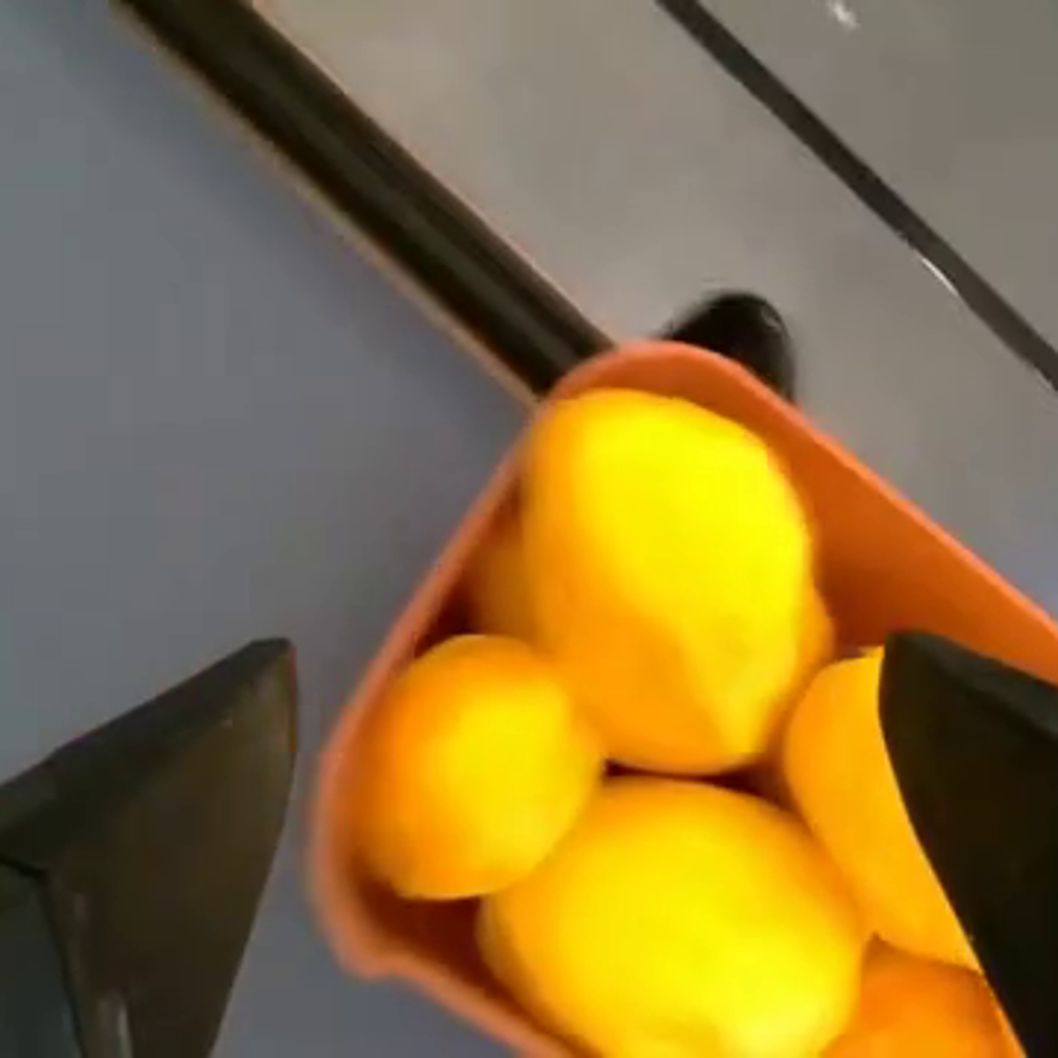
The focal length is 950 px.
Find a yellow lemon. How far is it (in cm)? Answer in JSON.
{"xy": [671, 941], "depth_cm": 19.3}
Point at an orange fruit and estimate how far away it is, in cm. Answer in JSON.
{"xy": [833, 759], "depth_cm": 20.3}
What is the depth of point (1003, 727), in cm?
8.3
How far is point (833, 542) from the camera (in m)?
0.23
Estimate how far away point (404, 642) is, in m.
0.18
